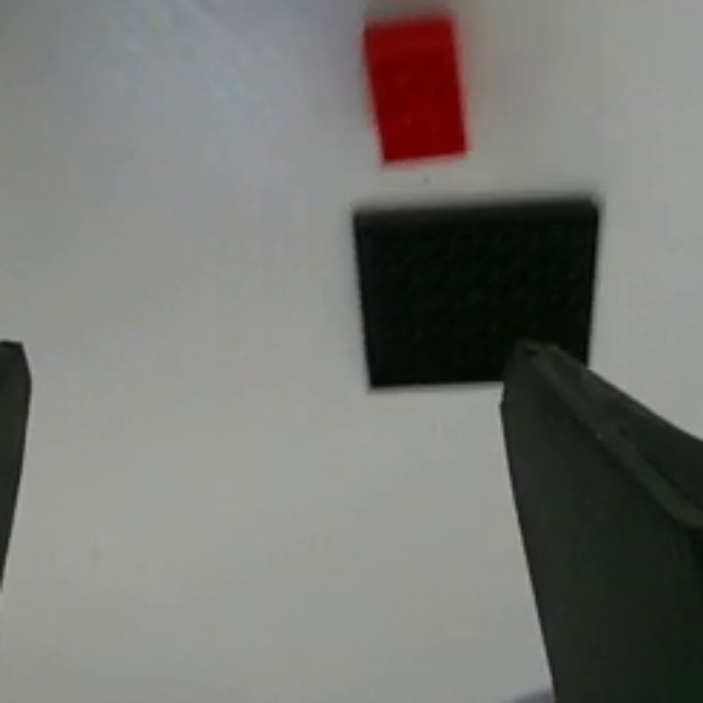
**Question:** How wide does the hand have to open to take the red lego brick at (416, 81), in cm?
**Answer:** Around 1.6 centimetres

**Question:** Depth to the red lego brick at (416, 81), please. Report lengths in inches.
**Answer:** Around 7.6 inches

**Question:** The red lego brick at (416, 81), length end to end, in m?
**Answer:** Around 0.025 metres

